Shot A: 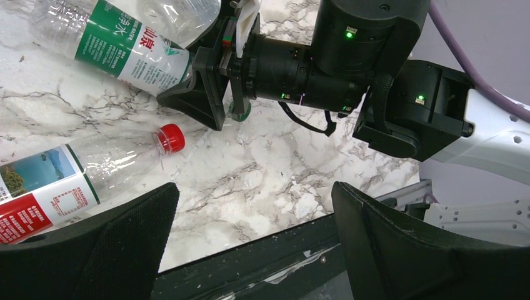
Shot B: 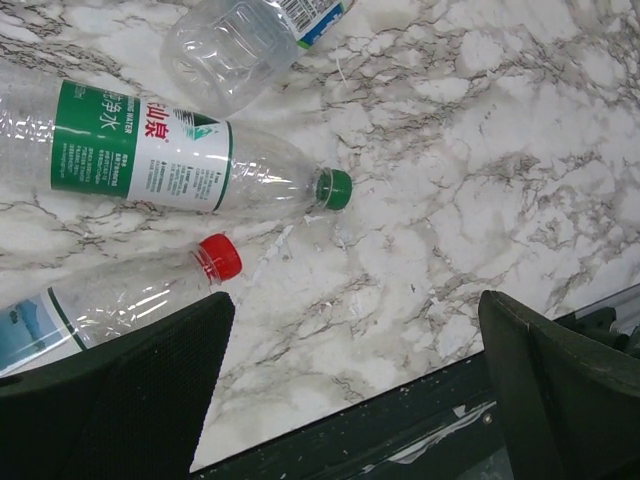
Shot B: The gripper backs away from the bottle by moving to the right.
